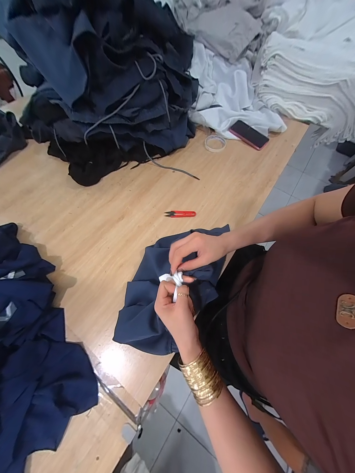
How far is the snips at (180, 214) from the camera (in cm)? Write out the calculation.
Endpoints: (164, 214), (196, 214)
Physical span ≈ 10.4 cm
Apparent span = 196 − 164 = 32 px
Focal length ≈ 150 px
Depth = focal length × physical span ÷ apparent span = 150 × 10.4 ÷ 32 = 48.8 cm
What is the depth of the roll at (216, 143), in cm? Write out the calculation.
Endpoints: (204, 143), (226, 143)
Physical span ≈ 9.2 cm
Apparent span = 226 − 204 = 22 px
Depth = focal length × physical span ÷ apparent span = 150 × 9.2 ÷ 22 = 62.7 cm
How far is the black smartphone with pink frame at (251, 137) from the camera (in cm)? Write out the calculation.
Endpoints: (232, 124), (265, 145)
Physical span ≈ 16.3 cm
Apparent span = √((265 − 232)² + (145 − 124)²) = 39 px
Depth = focal length × physical span ÷ apparent span = 150 × 16.3 ÷ 39 = 62.7 cm
